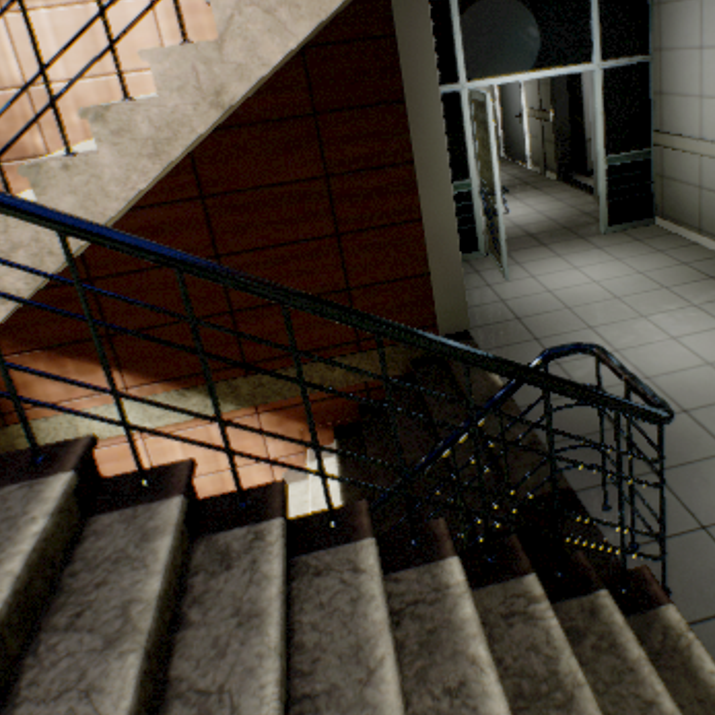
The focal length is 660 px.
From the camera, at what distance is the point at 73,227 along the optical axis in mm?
2023

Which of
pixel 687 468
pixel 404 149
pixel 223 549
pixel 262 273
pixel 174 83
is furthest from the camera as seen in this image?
pixel 262 273

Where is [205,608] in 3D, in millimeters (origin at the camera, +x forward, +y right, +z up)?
(2096, -429, -715)

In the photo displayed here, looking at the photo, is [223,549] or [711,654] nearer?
[223,549]

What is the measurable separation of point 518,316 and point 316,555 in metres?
4.14

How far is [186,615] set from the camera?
209 cm

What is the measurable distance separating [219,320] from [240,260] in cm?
56

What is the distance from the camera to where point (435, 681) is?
2114 millimetres

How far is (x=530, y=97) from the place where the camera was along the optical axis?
11258 millimetres

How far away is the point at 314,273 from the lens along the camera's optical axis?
18.7ft

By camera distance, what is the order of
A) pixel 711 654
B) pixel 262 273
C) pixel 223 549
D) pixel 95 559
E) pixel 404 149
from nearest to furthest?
pixel 95 559 < pixel 223 549 < pixel 711 654 < pixel 404 149 < pixel 262 273

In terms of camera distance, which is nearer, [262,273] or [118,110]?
[118,110]

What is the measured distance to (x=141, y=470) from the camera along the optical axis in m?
2.41

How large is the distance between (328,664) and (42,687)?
73 cm

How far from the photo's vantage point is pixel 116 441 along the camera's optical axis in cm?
619

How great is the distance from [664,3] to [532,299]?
144 inches

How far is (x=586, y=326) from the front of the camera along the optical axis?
563cm

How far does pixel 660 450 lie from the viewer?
8.91 feet

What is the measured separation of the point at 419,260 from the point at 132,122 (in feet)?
11.3

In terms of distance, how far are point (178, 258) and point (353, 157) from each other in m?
3.53

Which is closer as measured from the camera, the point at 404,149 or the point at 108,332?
the point at 404,149

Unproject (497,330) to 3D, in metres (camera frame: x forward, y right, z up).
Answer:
(5.89, 1.29, 0.27)

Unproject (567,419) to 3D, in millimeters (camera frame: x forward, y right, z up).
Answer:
(4430, 1444, -401)
